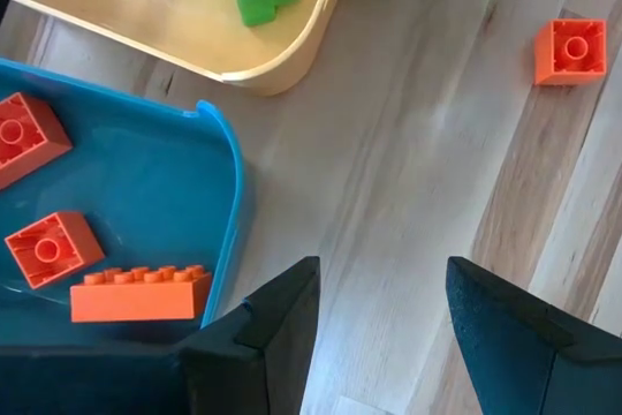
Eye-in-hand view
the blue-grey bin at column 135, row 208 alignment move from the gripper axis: left: 0.145 m / down: 0.020 m
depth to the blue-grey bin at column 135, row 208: 0.226 m
